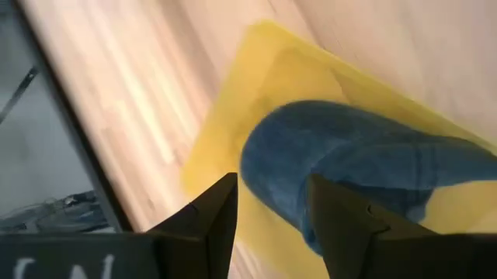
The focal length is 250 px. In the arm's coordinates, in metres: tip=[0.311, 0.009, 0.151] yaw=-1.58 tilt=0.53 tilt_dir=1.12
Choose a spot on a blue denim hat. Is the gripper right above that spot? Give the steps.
Blue denim hat: at (321, 138)
Where the gripper would land: (323, 152)
Error right in the image ~ -0.004 m
Error up in the image ~ 0.010 m
Image right, in the arm's axes = (cos(yaw), sin(yaw)) = (cos(-1.58), sin(-1.58)) = (-0.009, -1.000)
Image up, in the arm's axes = (-sin(yaw), cos(yaw)) = (1.000, -0.009)
Move = error right * image right + error up * image up = -0.004 * (-0.009, -1.000) + 0.010 * (1.000, -0.009) = (0.010, 0.004) m
Target = tip + move = (0.311, 0.009) + (0.010, 0.004) = (0.321, 0.013) m
Distance to move = sqrt(0.010**2 + 0.004**2) = 0.011 m
Lined up (within 0.02 m)? 0.011 < 0.02, so yes
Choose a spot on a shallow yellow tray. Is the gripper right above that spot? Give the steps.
Shallow yellow tray: at (285, 72)
Where the gripper would land: (323, 152)
Error right in the image ~ -0.055 m
Error up in the image ~ 0.071 m
Image right, in the arm's axes = (cos(yaw), sin(yaw)) = (cos(-1.58), sin(-1.58)) = (-0.009, -1.000)
Image up, in the arm's axes = (-sin(yaw), cos(yaw)) = (1.000, -0.009)
Move = error right * image right + error up * image up = -0.055 * (-0.009, -1.000) + 0.071 * (1.000, -0.009) = (0.071, 0.054) m
Target = tip + move = (0.311, 0.009) + (0.071, 0.054) = (0.382, 0.063) m
Distance to move = sqrt(0.071**2 + 0.054**2) = 0.089 m
Lined up (within 0.02 m)? 0.089 >= 0.02, so no
